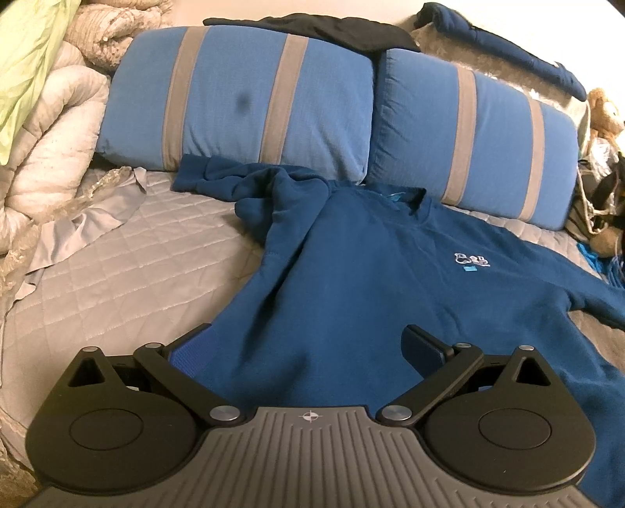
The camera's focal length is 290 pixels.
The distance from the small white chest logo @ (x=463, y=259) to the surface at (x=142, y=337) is 410 mm.
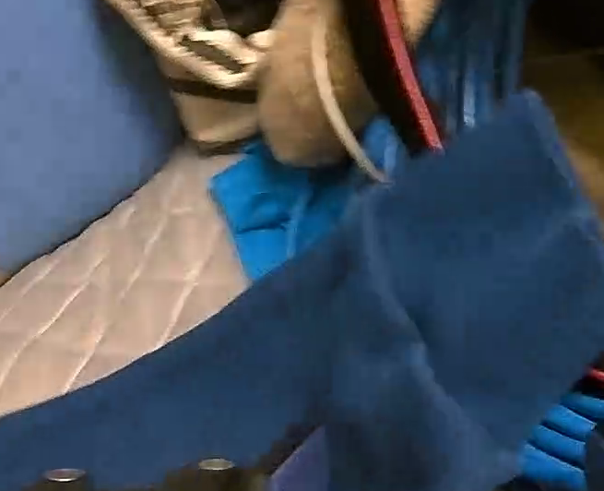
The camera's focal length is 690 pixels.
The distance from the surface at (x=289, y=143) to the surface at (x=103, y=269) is 133 mm.
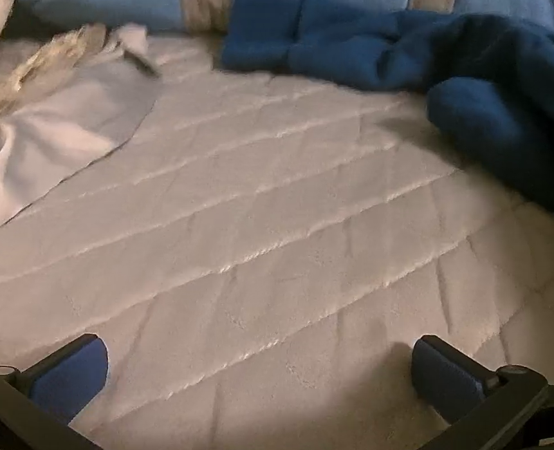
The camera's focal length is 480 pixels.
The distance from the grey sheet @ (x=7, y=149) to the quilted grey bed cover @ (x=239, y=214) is 130 mm.
